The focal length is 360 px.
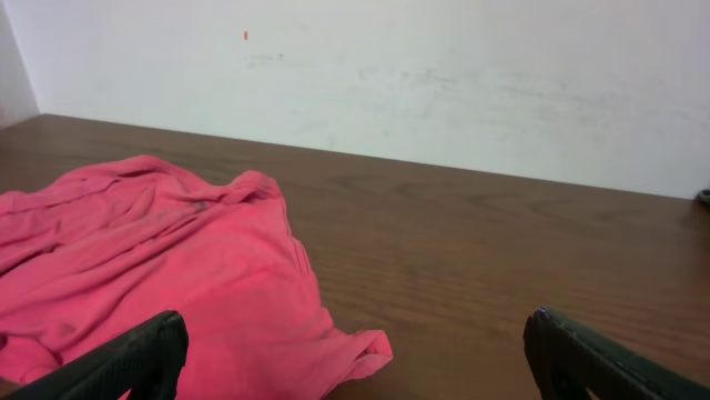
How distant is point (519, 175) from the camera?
2.048 feet

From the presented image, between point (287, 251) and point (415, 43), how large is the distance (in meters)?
0.357

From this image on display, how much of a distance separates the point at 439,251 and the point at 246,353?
241 mm

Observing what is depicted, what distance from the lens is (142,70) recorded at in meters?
0.565

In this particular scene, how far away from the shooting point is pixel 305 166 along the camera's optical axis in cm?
55.8

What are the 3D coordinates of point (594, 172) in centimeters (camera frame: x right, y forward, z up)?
(40.6, 61.5, 4.7)

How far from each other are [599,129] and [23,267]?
29.37 inches

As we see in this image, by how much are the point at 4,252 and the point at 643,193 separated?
0.871 meters

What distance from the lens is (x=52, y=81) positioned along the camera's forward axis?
58.0cm

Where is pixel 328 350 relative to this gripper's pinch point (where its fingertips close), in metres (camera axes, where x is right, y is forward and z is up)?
(-0.021, 0.173, -0.078)

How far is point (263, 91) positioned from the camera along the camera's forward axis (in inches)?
22.54

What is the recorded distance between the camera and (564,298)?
37.4cm

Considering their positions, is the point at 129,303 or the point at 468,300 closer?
the point at 129,303

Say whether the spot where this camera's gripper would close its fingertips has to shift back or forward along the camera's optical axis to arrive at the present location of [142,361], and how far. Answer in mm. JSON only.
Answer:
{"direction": "back", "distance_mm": 19}

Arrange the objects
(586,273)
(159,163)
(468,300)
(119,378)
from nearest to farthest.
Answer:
1. (119,378)
2. (468,300)
3. (586,273)
4. (159,163)

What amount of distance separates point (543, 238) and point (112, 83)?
69.0 cm

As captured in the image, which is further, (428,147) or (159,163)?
(428,147)

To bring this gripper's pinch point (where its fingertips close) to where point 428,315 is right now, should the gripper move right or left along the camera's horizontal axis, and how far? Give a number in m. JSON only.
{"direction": "right", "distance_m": 0.066}

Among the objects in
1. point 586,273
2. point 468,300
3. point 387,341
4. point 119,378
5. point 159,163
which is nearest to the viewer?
point 119,378

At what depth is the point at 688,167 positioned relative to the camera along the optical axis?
0.602m

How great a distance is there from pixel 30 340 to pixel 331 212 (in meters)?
0.296

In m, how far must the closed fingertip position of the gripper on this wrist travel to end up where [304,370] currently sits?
0.186

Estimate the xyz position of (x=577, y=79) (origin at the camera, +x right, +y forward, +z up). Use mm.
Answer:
(331, 539, 182)

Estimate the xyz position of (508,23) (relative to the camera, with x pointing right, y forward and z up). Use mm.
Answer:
(213, 506, 249)

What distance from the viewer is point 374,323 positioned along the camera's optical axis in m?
0.315

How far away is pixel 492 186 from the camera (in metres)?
0.577

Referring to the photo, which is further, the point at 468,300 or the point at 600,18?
the point at 600,18
